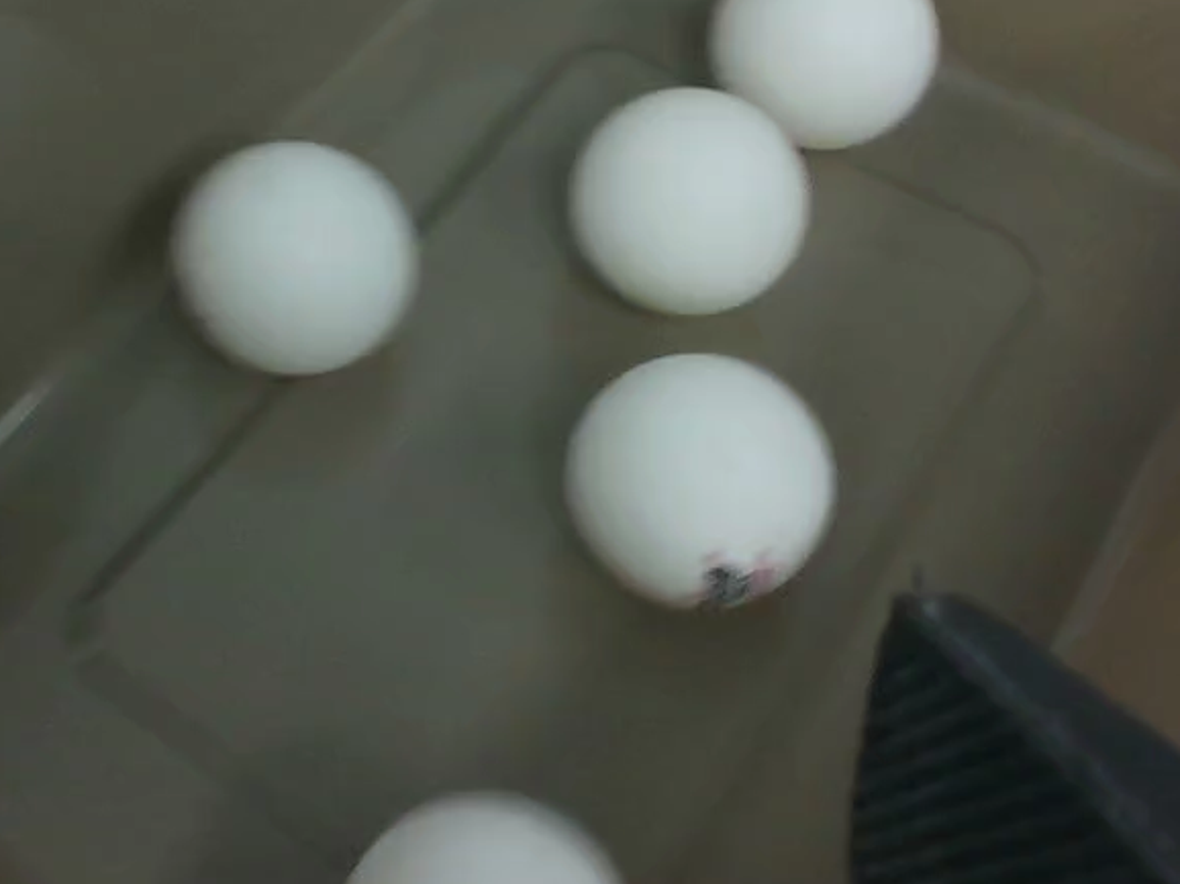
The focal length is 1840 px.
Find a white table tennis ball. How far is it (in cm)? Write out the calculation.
Location: (699, 452)
Opposite edges: (568, 480), (833, 480)
Apparent size = 833 − 568 = 265 px
Actual size ≈ 3.9 cm
Depth = focal length × actual size ÷ apparent size = 1840 × 3.9 ÷ 265 = 27.1 cm
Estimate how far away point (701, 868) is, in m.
0.266
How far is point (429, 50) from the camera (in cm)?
36.1
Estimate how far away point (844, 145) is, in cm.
34.1
